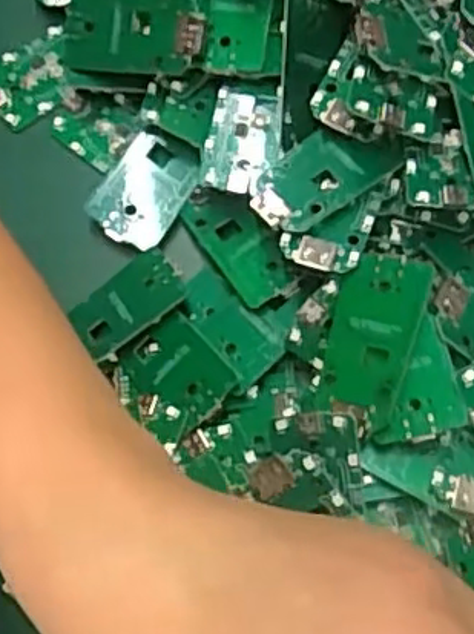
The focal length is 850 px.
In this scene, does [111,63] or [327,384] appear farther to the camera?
[111,63]

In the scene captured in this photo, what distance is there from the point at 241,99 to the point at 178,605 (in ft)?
0.736

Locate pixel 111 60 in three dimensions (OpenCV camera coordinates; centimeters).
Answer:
(-4.8, -10.0, 34.7)

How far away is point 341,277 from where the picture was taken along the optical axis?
0.988ft

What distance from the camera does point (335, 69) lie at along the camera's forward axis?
32.3cm

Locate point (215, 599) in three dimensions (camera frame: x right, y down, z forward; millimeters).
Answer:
(-4, 52, 154)

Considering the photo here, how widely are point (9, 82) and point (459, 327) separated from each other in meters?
0.214

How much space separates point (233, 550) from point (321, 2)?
0.737 feet

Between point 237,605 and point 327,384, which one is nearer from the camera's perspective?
point 237,605

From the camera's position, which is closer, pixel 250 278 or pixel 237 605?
pixel 237 605

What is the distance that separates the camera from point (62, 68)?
0.370 m

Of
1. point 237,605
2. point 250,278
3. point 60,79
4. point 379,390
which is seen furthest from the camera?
point 60,79

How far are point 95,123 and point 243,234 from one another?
83 mm

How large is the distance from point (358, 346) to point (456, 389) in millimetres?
37

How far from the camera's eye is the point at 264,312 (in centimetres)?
32.0

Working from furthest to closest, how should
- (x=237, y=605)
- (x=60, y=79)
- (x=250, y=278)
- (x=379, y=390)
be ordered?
1. (x=60, y=79)
2. (x=250, y=278)
3. (x=379, y=390)
4. (x=237, y=605)

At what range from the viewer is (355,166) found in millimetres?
310

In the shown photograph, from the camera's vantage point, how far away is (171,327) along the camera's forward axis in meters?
0.321

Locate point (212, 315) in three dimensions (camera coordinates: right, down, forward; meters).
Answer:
(-0.009, 0.000, 0.326)

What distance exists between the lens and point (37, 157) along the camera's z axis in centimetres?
36.5

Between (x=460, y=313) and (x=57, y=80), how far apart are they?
7.69 inches

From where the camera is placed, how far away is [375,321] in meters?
0.292

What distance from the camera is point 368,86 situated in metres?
0.299
